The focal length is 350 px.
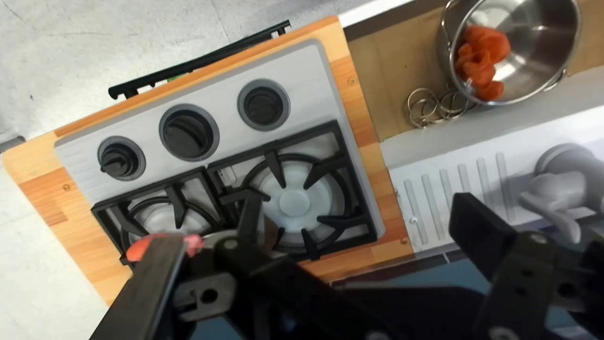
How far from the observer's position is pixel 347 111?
1.089 feet

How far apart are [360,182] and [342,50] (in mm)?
126

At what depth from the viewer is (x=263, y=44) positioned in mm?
325

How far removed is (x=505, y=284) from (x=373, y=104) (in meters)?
0.35

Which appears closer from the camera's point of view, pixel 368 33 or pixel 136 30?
pixel 368 33

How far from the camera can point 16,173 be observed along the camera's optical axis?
1.268 feet

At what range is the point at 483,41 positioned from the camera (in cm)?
35.7

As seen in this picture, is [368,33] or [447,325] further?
[368,33]

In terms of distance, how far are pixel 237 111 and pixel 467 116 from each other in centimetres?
27.0

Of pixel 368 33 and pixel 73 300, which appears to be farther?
pixel 73 300

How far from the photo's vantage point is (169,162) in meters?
0.35

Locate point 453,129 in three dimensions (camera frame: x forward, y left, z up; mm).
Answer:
(392, -172, 46)

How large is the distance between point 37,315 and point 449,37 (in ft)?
4.96

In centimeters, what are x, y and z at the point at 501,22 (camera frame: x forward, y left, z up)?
(36.5, -21.1, 15.6)

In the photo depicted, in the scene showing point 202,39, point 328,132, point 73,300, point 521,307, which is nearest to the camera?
point 521,307

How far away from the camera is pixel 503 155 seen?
1.124ft

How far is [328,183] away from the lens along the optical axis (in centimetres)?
34.2

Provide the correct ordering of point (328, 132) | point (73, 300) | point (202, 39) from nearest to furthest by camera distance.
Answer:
point (328, 132) → point (202, 39) → point (73, 300)

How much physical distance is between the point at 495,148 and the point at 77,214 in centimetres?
46.1

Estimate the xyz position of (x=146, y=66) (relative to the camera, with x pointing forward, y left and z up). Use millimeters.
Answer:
(884, 393, 264)

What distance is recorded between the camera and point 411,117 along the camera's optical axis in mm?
420

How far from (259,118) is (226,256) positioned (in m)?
0.23

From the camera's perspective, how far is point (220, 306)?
98 millimetres
